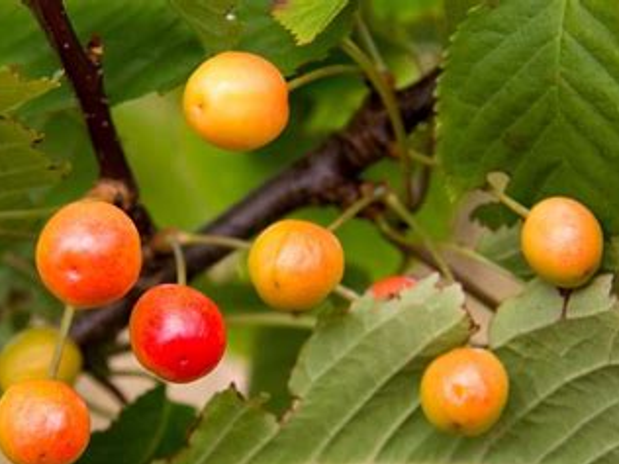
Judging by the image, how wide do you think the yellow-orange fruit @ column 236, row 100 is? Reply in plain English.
A grasp on the yellow-orange fruit @ column 236, row 100 requires a jaw opening of about 1.8 cm.

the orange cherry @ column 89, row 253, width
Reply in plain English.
The orange cherry @ column 89, row 253 measures 1.8 cm across.

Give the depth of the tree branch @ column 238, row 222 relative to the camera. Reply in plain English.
The tree branch @ column 238, row 222 is at a depth of 52.5 cm.

